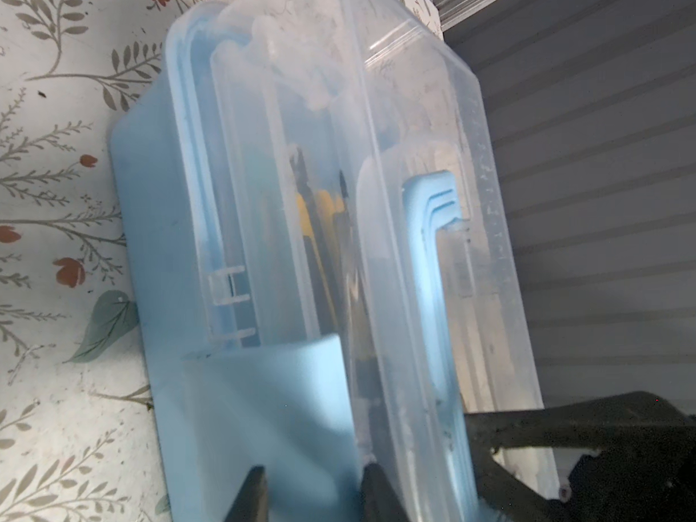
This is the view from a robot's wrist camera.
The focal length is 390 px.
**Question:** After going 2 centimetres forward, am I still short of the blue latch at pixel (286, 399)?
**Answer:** No

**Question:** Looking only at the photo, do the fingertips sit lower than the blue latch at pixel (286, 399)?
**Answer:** Yes

